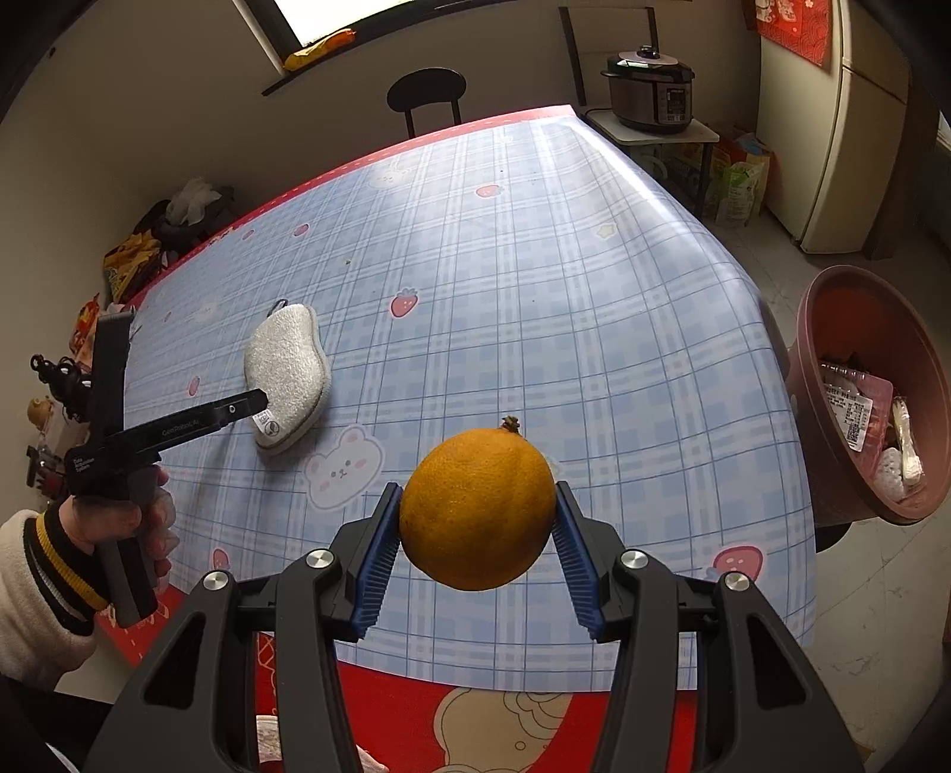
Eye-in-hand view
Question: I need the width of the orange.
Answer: It measures about 0.049 metres.

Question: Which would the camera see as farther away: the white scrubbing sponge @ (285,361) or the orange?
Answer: The white scrubbing sponge, I'd say.

